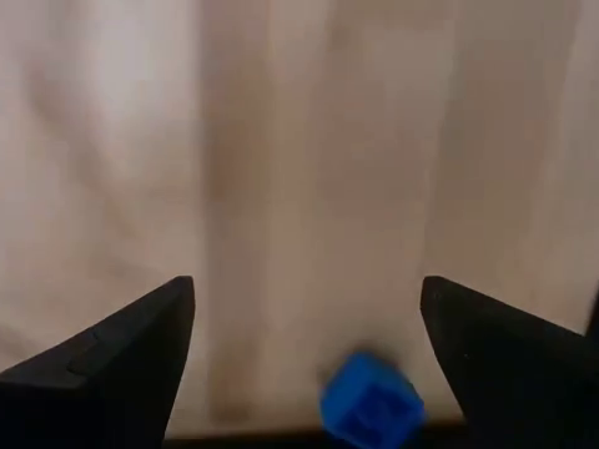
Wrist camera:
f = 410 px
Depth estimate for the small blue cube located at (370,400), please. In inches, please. 6.9
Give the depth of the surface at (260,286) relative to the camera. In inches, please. 6.8
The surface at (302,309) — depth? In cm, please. 18.1
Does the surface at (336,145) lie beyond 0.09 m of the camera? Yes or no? yes
